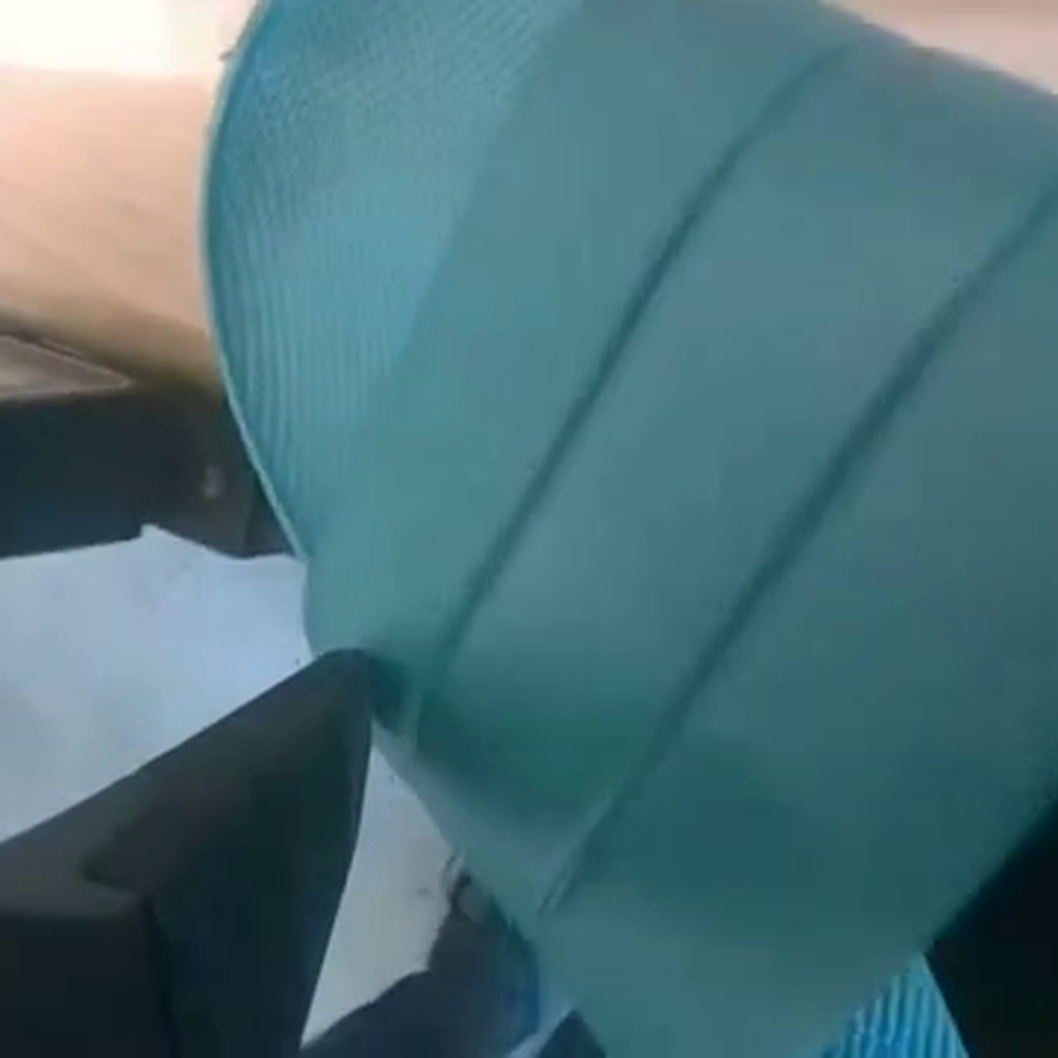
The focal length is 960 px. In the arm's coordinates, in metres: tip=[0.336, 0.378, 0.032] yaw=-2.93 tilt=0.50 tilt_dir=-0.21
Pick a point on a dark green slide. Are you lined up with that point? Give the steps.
Dark green slide: pixel (771, 386)
Where the gripper would land: (630, 686)
Offset right in the image ≈ 0.020 m
Offset up in the image ≈ 0.034 m
Image right, in the arm's axes = (cos(yaw), sin(yaw)) = (cos(-2.93), sin(-2.93)) = (-0.978, -0.210)
Image up, in the arm's axes = (-sin(yaw), cos(yaw)) = (0.210, -0.978)
Move = offset right × image right + offset up × image up = 0.020 × (-0.978, -0.210) + 0.034 × (0.210, -0.978) = (-0.012, -0.037) m
Goal = tip + move = (0.336, 0.378) + (-0.012, -0.037) = (0.324, 0.341) m
Length of the move = √((-0.012)² + (-0.037)²) = 0.039 m
Lined up (within 0.02 m)? 0.039 ≥ 0.02, so no
